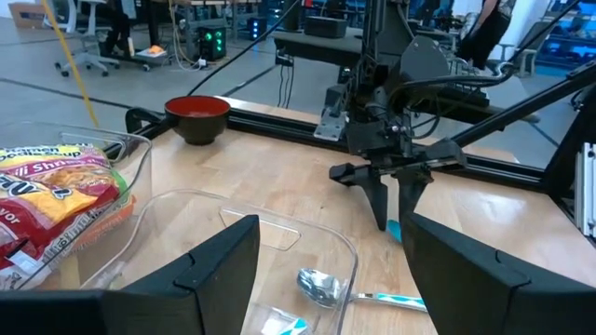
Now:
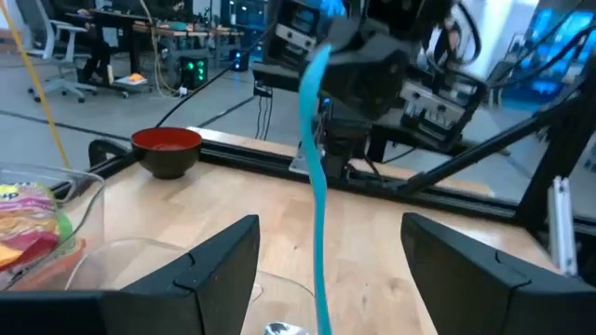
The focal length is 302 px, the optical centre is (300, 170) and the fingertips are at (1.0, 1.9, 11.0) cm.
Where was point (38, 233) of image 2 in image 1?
[102, 185]
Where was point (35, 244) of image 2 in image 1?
[105, 191]
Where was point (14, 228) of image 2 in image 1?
[82, 180]
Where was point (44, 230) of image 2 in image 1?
[106, 183]
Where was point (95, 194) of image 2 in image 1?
[144, 154]
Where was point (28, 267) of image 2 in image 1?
[100, 211]
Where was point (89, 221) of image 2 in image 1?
[140, 178]
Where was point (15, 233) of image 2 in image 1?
[84, 184]
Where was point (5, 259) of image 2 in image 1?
[83, 203]
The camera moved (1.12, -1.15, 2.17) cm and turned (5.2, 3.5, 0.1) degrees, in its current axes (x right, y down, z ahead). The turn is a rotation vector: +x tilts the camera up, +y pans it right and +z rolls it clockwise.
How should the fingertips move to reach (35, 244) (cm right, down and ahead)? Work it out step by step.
Same point in image 1: (105, 191)
Lens distortion: small
With the camera's turn undone = (105, 191) rotated by (-5.2, -3.5, -0.1) degrees = (75, 221)
Disparity in x = 75 - 35 = 40 px
Pixels from centre = 75 - 300 = -225 px
Depth = (focal length * move right - pixels from centre * move ahead) / disparity = (302 * 1.12 - (-225) * 2.17) / 40 = (338.24 - (-488.25)) / 40 = 826.49 / 40 = 20.7 cm
Right of the camera: about -18.4 cm
Down from the camera: about 5.1 cm
From the fingertips = (right, down, depth) - fingertips = (-18.4, 5.1, 20.7) - (1.0, 1.9, 11.0) = (-19.4, 3.2, 9.7) cm
Between the fingers? no
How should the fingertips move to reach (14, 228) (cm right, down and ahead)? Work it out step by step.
Same point in image 1: (82, 180)
Lens distortion: small
With the camera's turn undone = (82, 180) rotated by (-5.2, -3.5, -0.1) degrees = (51, 209)
Disparity in x = 51 - 14 = 37 px
Pixels from centre = 51 - 300 = -249 px
Depth = (focal length * move right - pixels from centre * move ahead) / disparity = (302 * 1.12 - (-249) * 2.17) / 37 = (338.24 - (-540.33)) / 37 = 878.57 / 37 = 23.7 cm
Right of the camera: about -22.7 cm
Down from the camera: about 4.6 cm
From the fingertips = (right, down, depth) - fingertips = (-22.7, 4.6, 23.7) - (1.0, 1.9, 11.0) = (-23.7, 2.7, 12.7) cm
Between the fingers? no
